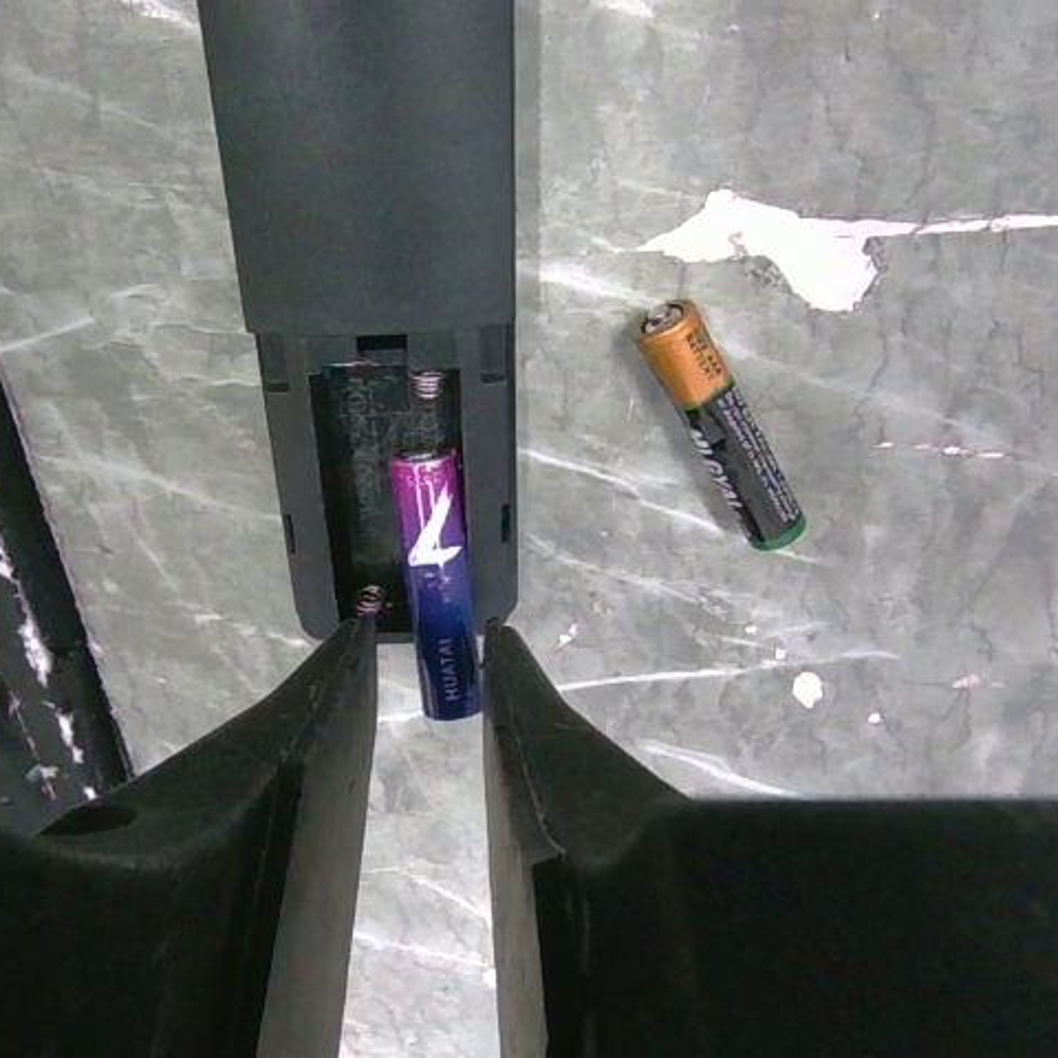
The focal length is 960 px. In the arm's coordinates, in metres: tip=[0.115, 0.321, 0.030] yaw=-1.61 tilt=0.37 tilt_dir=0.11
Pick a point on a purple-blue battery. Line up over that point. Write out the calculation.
Purple-blue battery: at (428, 497)
Going straight down, the gripper lands at: (425, 644)
Gap right in the image ≈ 0.000 m
Gap up in the image ≈ 0.023 m
Image right, in the arm's axes = (cos(yaw), sin(yaw)) = (cos(-1.61), sin(-1.61)) = (-0.039, -0.999)
Image up, in the arm's axes = (-sin(yaw), cos(yaw)) = (0.999, -0.039)
Move = gap right * image right + gap up * image up = 0.000 * (-0.039, -0.999) + 0.023 * (0.999, -0.039) = (0.023, -0.001) m
New position = tip + move = (0.115, 0.321) + (0.023, -0.001) = (0.138, 0.320) m
Distance to move = sqrt(0.023^2 + (-0.001)^2) = 0.023 m
Already lined up (within 0.02 m)? 0.023 >= 0.02, so no
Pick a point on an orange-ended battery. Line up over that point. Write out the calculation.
Orange-ended battery: at (675, 340)
Going straight down, the gripper lands at: (425, 644)
Gap right in the image ≈ 0.035 m
Gap up in the image ≈ 0.045 m
Image right, in the arm's axes = (cos(yaw), sin(yaw)) = (cos(-1.61), sin(-1.61)) = (-0.039, -0.999)
Image up, in the arm's axes = (-sin(yaw), cos(yaw)) = (0.999, -0.039)
Move = gap right * image right + gap up * image up = 0.035 * (-0.039, -0.999) + 0.045 * (0.999, -0.039) = (0.044, -0.037) m
New position = tip + move = (0.115, 0.321) + (0.044, -0.037) = (0.159, 0.284) m
Distance to move = sqrt(0.044^2 + (-0.037)^2) = 0.057 m
Already lined up (within 0.02 m)? 0.057 >= 0.02, so no
